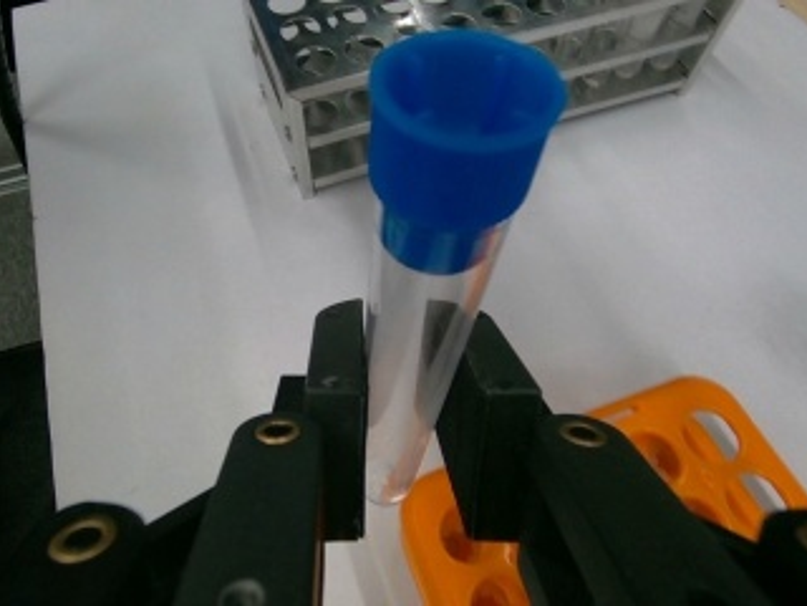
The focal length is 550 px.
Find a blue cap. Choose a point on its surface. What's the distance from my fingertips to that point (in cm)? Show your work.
Where the fingertips would meet: at (385, 345), depth ~ 11.2 cm
Blue cap: at (467, 89), depth ~ 5.0 cm
Ahead = object depth - fingertip depth = 5.0 - 11.2 = -6.2 cm
Right of the fingertips ~ 0.3 cm
Down from the fingertips ~ -2.8 cm
Straight-line distance = sqrt(ahead**2 + right**2 + down**2) = sqrt((-6.2)**2 + 0.3**2 + (-2.8)**2) = 6.8 cm
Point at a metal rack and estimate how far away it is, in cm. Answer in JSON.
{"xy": [626, 46], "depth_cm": 29.2}
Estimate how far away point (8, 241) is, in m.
1.153
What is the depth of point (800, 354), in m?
0.246
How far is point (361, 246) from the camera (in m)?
0.286
